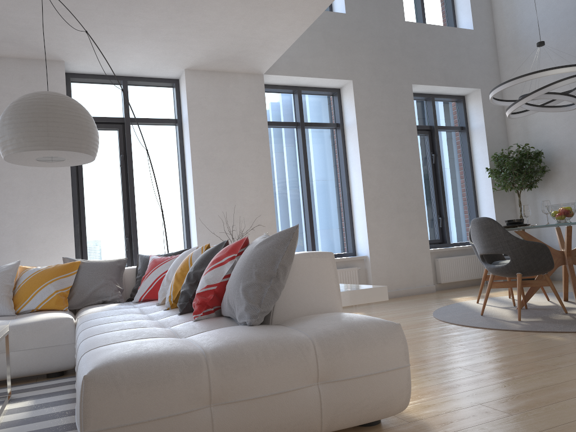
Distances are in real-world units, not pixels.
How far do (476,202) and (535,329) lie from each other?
178 inches

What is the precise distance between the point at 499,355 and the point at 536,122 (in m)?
5.43

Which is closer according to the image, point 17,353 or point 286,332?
point 286,332

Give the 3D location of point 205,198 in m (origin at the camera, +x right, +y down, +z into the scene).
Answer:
(-0.97, -0.21, 5.85)

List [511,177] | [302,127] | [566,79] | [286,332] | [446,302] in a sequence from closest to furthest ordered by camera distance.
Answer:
[286,332] → [566,79] → [446,302] → [302,127] → [511,177]

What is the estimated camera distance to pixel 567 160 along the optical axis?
6.94 meters

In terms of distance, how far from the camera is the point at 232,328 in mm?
2041

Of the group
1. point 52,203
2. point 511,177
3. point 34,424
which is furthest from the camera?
point 511,177

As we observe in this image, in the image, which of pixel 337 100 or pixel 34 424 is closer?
pixel 34 424

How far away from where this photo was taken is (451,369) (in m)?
2.81

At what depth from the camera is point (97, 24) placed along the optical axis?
465cm

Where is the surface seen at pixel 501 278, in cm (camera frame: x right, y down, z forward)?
(227, 67, 530)

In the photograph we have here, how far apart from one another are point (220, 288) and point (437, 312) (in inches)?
123

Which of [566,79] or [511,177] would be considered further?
[511,177]

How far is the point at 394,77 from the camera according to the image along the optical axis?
711 cm

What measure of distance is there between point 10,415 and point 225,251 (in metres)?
1.41

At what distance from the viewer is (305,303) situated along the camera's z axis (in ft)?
7.95

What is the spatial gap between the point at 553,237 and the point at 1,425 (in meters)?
7.12

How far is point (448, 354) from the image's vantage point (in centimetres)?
317

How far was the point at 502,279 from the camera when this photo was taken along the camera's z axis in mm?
5295

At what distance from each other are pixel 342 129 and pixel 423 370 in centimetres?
474

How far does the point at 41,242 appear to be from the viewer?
5130mm

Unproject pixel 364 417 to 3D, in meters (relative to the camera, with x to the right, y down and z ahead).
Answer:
(0.30, 0.78, 1.93)
